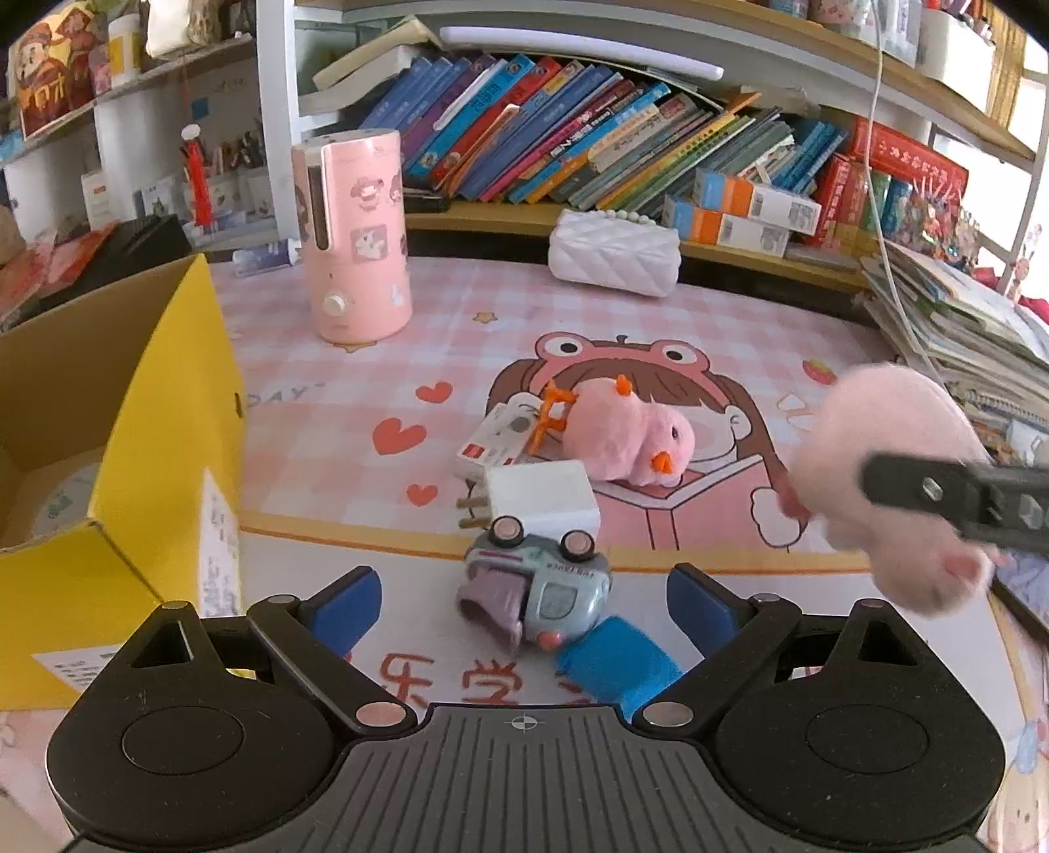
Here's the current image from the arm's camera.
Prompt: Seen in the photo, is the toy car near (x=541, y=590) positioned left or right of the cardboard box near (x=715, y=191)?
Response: left

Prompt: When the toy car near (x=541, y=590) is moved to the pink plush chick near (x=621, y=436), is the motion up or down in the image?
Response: up

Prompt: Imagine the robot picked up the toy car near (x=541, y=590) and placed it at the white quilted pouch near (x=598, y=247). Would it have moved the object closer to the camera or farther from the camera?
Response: farther

